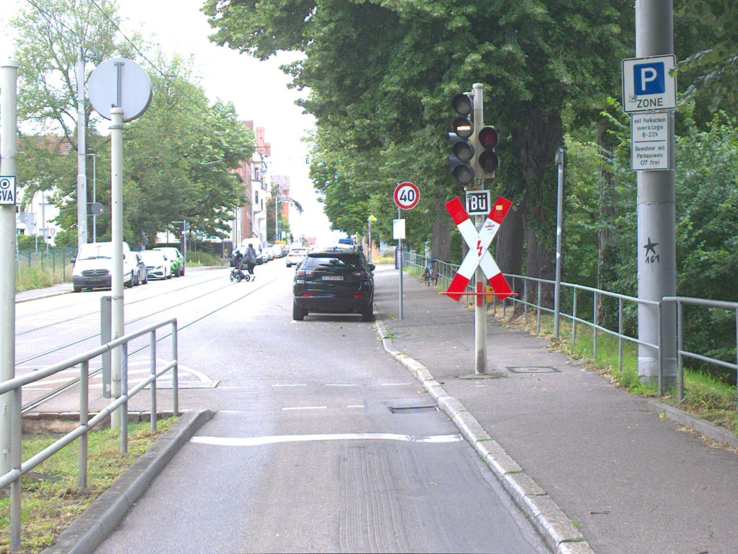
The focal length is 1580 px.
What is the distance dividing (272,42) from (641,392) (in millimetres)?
13744

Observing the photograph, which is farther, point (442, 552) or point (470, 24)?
point (470, 24)

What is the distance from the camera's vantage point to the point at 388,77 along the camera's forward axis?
26.4m

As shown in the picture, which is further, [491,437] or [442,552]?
[491,437]

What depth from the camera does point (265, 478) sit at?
36.5ft

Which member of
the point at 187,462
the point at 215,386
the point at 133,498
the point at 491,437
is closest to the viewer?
the point at 133,498

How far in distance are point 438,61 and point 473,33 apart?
0.74 m

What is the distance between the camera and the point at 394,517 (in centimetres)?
937

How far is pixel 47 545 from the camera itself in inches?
318

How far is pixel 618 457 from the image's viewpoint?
1136cm

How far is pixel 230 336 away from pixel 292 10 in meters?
6.06

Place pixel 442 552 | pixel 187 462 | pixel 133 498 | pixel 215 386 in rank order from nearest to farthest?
1. pixel 442 552
2. pixel 133 498
3. pixel 187 462
4. pixel 215 386

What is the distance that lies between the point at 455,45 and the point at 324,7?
13.5 feet

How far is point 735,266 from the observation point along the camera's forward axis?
21.3 meters

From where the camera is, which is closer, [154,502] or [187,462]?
[154,502]

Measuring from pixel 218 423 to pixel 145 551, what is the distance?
6.69m

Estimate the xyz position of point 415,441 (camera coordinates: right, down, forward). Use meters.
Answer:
(0.39, 1.39, 13.44)

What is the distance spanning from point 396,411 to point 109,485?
653 cm

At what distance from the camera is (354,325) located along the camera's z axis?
33387 mm

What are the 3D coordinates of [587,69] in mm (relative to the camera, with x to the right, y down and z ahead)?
(3567, -3344, 25750)

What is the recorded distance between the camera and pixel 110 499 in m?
9.56

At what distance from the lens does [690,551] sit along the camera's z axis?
775cm

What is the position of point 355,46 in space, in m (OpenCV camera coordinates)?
(-0.22, -3.88, 26.80)
